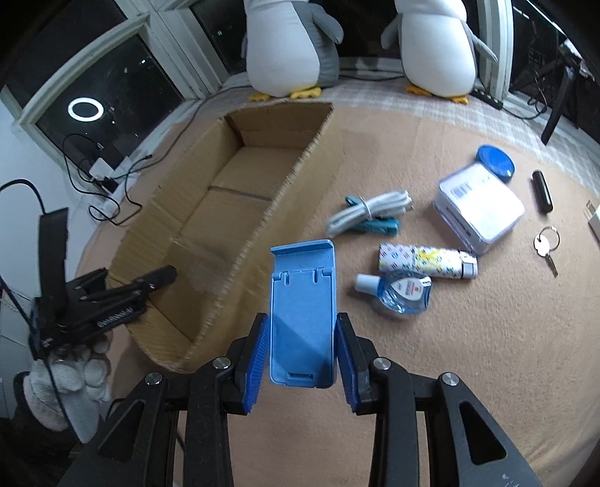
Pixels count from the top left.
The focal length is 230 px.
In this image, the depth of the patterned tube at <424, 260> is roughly 16 centimetres.
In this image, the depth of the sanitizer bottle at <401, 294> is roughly 15 centimetres.
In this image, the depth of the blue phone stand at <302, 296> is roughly 12 centimetres.
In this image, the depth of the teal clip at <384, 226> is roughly 18 centimetres.
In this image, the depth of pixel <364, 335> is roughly 16 centimetres.
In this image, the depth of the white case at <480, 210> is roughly 14 centimetres.
